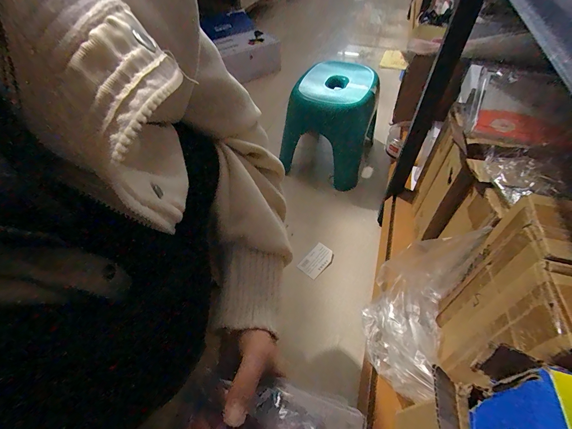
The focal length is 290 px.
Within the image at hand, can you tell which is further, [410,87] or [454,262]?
[410,87]

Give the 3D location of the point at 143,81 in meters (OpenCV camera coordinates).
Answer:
(-0.057, -0.053, 0.114)

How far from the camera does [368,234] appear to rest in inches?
29.08

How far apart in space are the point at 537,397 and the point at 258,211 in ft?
0.78

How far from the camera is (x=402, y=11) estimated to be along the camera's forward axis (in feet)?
6.22

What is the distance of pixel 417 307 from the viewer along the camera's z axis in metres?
0.43

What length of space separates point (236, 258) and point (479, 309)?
28.5cm

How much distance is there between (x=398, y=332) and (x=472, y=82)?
0.55m

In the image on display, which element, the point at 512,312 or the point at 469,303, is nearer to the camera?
the point at 512,312

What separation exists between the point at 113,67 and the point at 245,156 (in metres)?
0.19

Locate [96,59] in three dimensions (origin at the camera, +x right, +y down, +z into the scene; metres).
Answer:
(-0.071, -0.058, 0.108)

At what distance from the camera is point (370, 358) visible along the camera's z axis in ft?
1.41

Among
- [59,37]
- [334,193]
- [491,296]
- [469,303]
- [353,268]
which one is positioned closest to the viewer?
[59,37]

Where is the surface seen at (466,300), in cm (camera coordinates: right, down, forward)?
(22.9, 10.9, 36.2)

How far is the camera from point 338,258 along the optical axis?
751mm

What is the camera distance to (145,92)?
0.11 m

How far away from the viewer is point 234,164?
279 millimetres

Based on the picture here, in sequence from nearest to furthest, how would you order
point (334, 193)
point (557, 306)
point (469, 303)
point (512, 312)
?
1. point (557, 306)
2. point (512, 312)
3. point (469, 303)
4. point (334, 193)

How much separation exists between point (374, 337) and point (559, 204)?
28.8 centimetres

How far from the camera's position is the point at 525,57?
548mm

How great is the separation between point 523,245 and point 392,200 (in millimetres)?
367

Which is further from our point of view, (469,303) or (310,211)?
(310,211)

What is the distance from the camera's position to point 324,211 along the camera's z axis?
32.07 inches
